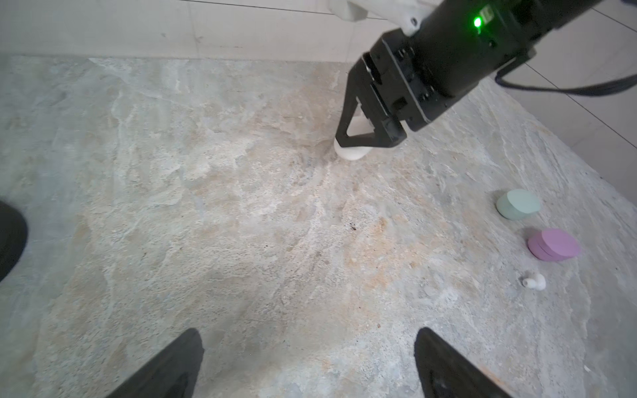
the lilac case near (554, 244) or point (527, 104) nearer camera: lilac case near (554, 244)
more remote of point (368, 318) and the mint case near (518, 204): mint case near (518, 204)
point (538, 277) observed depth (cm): 28.4
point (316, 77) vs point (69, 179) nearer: point (69, 179)
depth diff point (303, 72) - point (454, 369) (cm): 35.5
